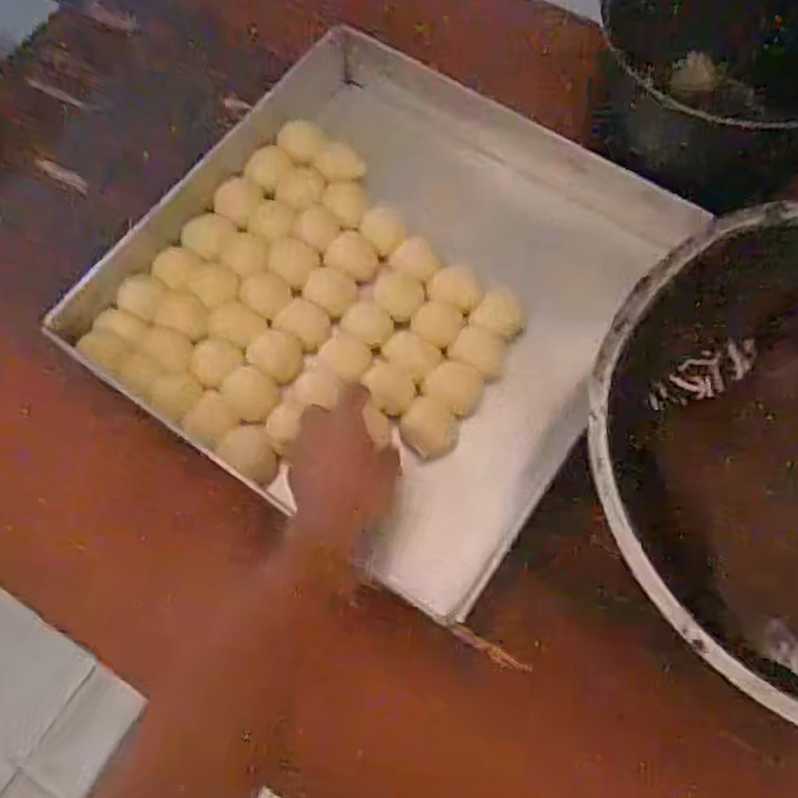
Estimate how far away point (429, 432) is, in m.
0.60
